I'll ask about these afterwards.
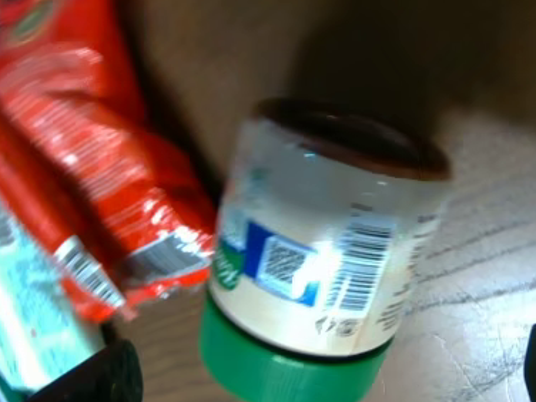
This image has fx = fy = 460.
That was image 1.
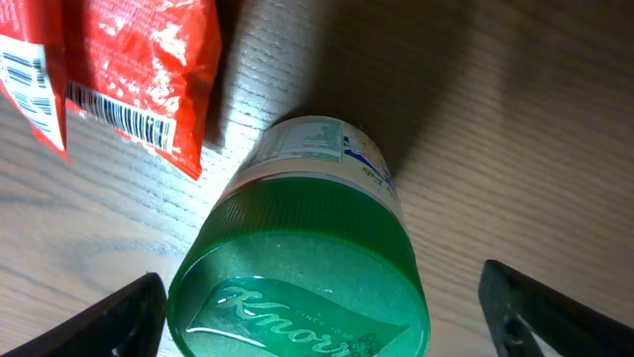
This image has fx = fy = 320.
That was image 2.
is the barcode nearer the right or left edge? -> Left
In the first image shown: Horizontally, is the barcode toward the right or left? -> Right
